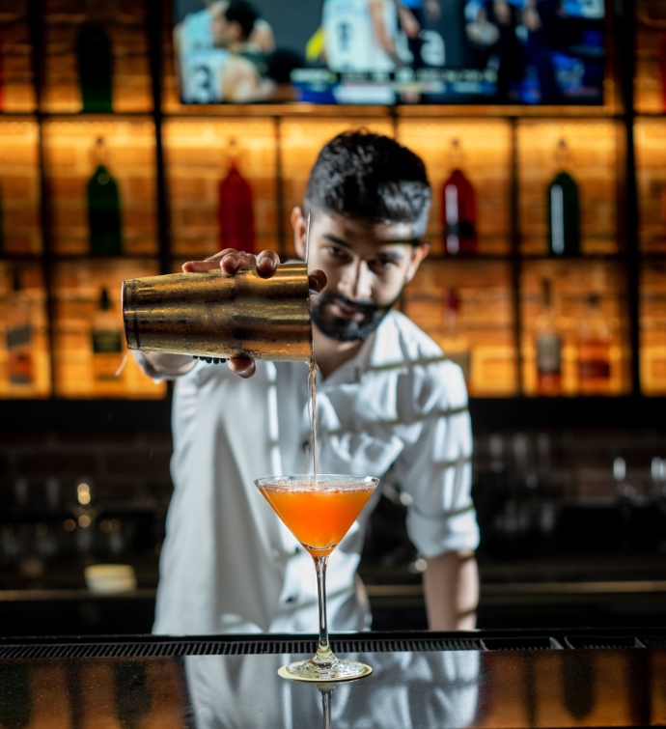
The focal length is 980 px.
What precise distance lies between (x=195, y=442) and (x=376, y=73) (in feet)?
5.35

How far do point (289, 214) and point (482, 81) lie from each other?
0.75 meters

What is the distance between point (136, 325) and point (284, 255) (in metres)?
2.00

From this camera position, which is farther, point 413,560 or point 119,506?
point 119,506

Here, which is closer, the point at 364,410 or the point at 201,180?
the point at 364,410

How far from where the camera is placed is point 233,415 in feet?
6.12

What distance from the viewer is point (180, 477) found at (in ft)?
6.33

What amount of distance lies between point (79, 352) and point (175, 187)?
629 mm

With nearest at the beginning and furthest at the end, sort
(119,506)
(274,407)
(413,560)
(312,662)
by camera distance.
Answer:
(312,662)
(274,407)
(413,560)
(119,506)

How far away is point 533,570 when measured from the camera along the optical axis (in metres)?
2.79

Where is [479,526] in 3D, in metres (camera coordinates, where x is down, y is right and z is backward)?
(0.50, 0.45, -3.03)

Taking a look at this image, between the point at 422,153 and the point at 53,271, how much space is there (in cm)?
127

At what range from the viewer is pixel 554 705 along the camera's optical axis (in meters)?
0.93

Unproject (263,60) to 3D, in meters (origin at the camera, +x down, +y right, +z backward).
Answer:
(-0.95, -0.22, -3.06)

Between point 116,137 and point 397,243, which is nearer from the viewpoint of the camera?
point 397,243

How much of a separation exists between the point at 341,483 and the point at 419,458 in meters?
0.91

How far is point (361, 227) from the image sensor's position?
1873mm

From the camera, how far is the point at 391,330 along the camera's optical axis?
7.02 ft

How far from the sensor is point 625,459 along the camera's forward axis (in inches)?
137

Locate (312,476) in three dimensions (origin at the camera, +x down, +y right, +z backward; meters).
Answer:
(0.14, -0.03, -1.18)

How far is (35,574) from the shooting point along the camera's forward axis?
9.21ft

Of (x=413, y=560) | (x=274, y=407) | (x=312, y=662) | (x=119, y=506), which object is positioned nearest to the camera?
(x=312, y=662)

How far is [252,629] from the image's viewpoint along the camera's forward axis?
70.0 inches
